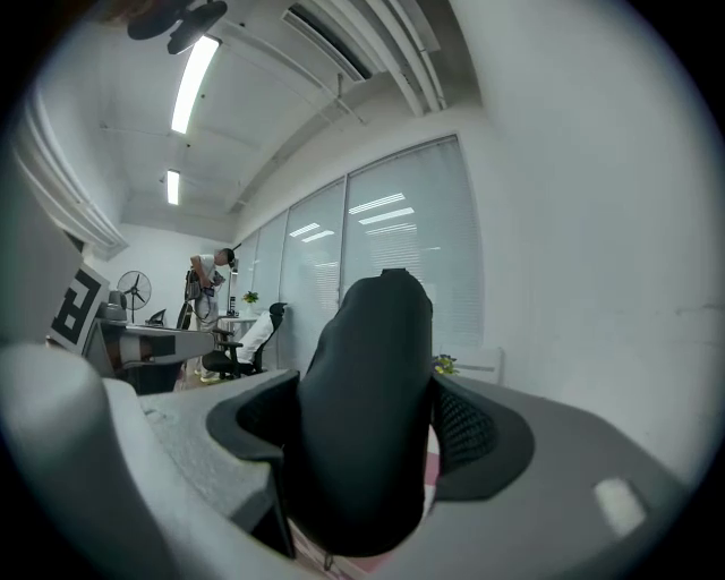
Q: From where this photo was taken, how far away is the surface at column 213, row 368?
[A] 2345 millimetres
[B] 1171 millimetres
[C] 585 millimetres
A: [B] 1171 millimetres
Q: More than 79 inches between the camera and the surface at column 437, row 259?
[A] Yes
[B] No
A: [B] No
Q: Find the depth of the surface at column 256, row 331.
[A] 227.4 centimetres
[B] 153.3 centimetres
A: [B] 153.3 centimetres
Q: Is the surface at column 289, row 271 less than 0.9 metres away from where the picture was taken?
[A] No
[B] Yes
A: [A] No
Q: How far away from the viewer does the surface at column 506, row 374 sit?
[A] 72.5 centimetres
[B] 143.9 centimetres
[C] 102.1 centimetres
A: [A] 72.5 centimetres
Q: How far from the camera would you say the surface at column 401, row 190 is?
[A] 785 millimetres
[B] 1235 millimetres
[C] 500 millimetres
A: [B] 1235 millimetres
